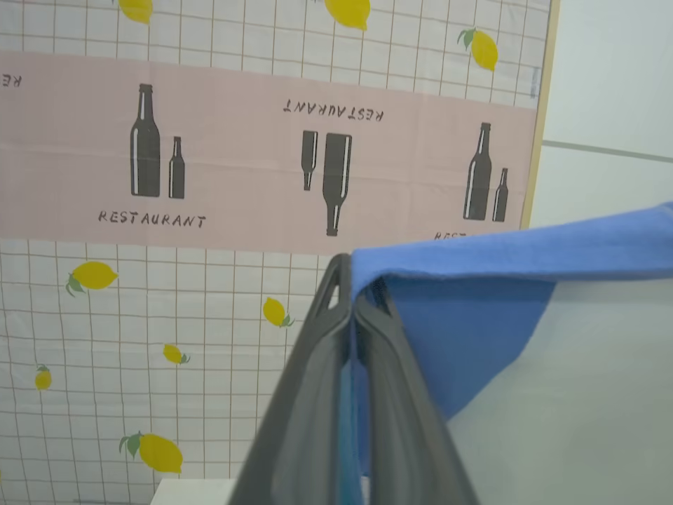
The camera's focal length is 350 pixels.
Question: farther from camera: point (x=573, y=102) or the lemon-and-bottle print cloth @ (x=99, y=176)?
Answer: point (x=573, y=102)

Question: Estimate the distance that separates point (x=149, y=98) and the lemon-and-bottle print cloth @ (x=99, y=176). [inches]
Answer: 5.9 in

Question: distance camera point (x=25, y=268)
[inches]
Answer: 22.1 in

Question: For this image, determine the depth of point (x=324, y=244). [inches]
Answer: 24.6 in

